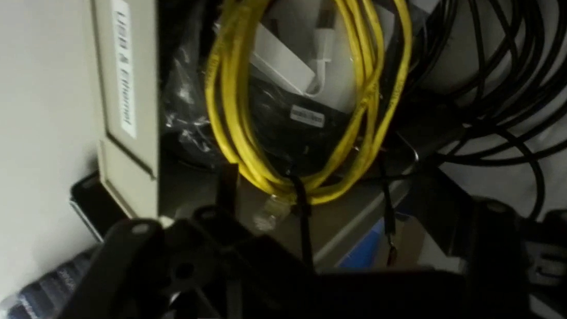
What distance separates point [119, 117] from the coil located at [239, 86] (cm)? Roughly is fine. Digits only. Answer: 7
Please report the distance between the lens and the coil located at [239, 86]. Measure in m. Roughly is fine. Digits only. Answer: 0.20
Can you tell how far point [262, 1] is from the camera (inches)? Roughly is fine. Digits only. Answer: 8
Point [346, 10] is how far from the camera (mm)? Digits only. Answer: 201
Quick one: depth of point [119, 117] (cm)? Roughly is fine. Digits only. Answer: 21
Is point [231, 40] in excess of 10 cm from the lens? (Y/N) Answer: Y
